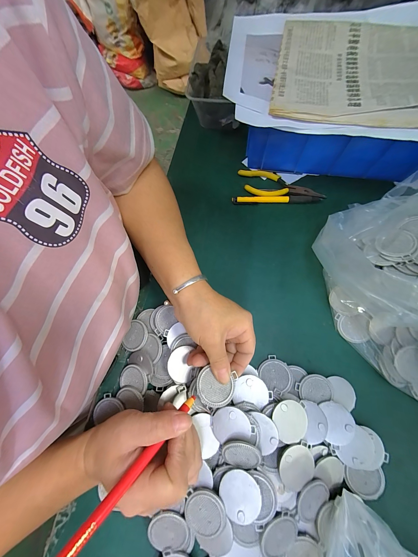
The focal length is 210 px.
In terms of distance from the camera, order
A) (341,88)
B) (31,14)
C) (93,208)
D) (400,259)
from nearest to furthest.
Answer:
1. (31,14)
2. (93,208)
3. (400,259)
4. (341,88)

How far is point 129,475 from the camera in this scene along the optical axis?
15.8cm

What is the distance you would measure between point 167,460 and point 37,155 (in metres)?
0.237

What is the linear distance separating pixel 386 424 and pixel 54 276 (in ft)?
1.244

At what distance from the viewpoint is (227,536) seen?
0.201 meters

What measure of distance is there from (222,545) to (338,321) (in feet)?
0.870

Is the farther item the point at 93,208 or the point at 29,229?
the point at 93,208

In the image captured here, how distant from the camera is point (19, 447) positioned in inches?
6.12

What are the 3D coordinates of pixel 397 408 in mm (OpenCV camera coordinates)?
(225, 156, 248)

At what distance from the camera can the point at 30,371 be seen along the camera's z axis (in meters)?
0.143

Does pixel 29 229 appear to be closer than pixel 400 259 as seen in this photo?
Yes

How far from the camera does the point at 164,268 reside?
0.752 feet

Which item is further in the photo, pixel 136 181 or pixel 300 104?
pixel 300 104

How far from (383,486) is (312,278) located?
23.9cm

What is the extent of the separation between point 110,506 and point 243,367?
0.149m

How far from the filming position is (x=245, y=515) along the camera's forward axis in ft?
0.652

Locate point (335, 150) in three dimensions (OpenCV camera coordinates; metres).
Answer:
(0.175, -0.178, 0.288)

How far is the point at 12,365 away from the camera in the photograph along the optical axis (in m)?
0.136

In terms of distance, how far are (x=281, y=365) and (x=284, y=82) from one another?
1.252ft

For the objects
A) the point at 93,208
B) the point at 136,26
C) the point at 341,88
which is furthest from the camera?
the point at 136,26

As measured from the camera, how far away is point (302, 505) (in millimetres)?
209

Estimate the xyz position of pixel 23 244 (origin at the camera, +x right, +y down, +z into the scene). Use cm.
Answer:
(-12.3, -2.2, 13.7)

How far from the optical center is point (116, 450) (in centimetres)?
17.1
